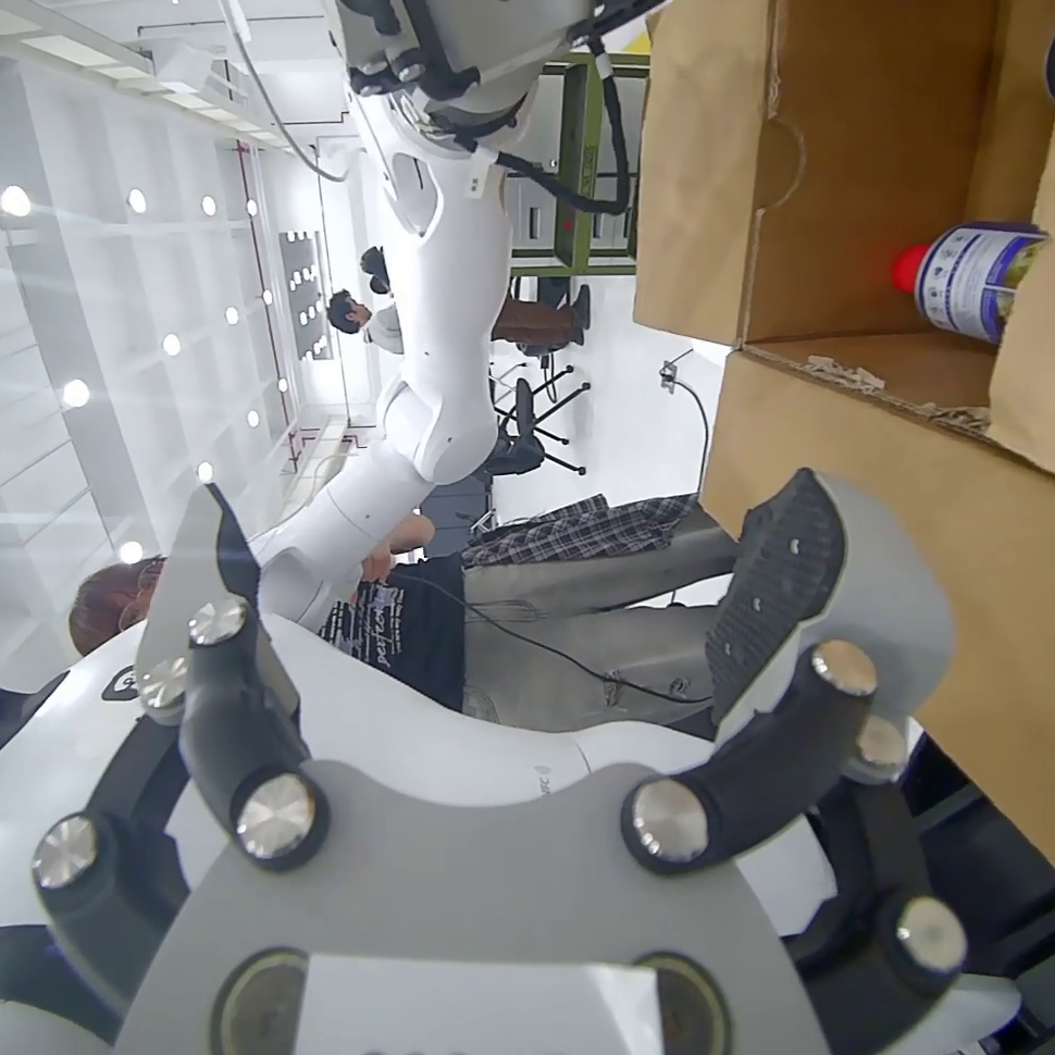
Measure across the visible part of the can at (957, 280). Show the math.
Actual size ~ 6.0 cm
Opposite edges: (936, 328), (983, 223)
Apparent size = sqrt((983 - 936)**2 + (328 - 223)**2) = 115 px
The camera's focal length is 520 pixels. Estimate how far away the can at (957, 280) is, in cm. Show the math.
Depth = focal length * actual size / apparent size = 520 * 6.0 / 115 = 27.1 cm
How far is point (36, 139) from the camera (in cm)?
396.2
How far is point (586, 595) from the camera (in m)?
0.982
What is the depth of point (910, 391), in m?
0.235
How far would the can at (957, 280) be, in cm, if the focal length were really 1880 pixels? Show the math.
Depth = focal length * actual size / apparent size = 1880 * 6.0 / 115 = 98.1 cm
